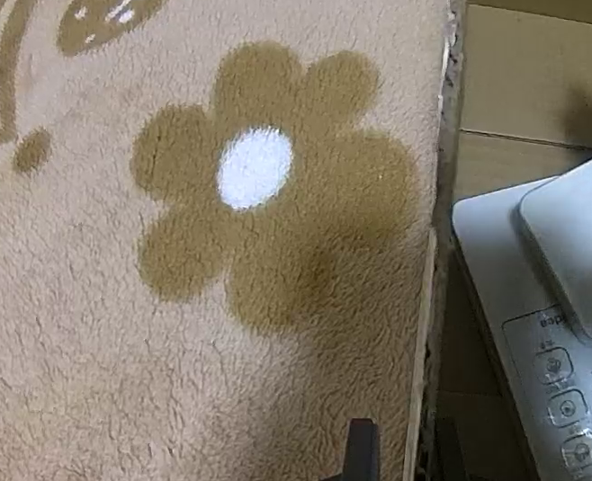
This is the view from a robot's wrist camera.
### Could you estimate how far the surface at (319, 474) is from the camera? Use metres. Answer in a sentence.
The surface at (319, 474) appears at a camera distance of 0.17 metres.

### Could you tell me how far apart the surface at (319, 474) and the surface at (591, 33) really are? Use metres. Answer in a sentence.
The actual distance between the surface at (319, 474) and the surface at (591, 33) is close to 0.21 metres.

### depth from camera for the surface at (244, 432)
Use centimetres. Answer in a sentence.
Seen from the camera, the surface at (244, 432) lies at a depth of 18 centimetres.

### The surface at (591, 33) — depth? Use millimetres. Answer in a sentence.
Along the camera's viewing axis, the surface at (591, 33) is 208 millimetres out.

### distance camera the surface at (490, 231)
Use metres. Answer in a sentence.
The distance between the lens and the surface at (490, 231) is 0.17 metres.

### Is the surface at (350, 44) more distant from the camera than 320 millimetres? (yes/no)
No.

